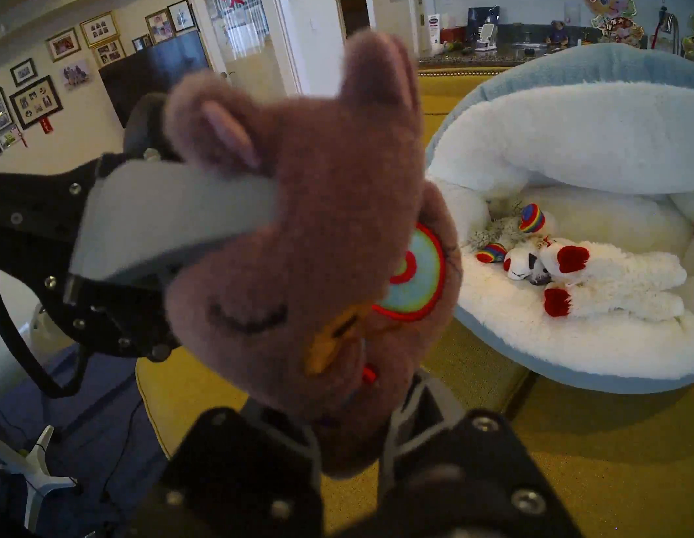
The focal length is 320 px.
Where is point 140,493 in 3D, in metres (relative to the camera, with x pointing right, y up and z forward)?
(-0.736, -0.798, 0.963)

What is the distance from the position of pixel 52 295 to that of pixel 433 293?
125 millimetres

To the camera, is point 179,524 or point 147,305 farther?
point 147,305

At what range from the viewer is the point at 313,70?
318.1 cm

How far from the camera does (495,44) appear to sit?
155.2 centimetres

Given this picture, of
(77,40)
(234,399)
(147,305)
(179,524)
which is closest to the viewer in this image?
(179,524)

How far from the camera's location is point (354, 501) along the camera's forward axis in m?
0.336

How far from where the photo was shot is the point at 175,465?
6.5cm

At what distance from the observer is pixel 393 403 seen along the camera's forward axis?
0.291ft

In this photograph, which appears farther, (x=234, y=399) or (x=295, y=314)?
(x=234, y=399)

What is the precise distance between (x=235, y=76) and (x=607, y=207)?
12.291 ft

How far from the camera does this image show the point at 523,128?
0.325 m

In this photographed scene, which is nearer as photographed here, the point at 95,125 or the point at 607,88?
the point at 607,88

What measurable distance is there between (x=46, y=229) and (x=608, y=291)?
0.406 meters

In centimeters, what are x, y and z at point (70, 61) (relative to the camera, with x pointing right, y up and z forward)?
(-350.3, 262.2, 315.2)

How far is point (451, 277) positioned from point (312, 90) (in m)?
3.711

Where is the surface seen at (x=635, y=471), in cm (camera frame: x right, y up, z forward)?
(31.5, -22.2, 26.5)

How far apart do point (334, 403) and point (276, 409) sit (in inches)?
0.57

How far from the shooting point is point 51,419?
1254 millimetres

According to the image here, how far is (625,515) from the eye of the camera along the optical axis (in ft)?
0.779

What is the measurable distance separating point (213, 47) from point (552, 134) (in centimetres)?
362.9

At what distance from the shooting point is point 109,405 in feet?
4.250

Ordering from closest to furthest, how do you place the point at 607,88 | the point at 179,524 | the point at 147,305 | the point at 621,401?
the point at 179,524
the point at 147,305
the point at 607,88
the point at 621,401
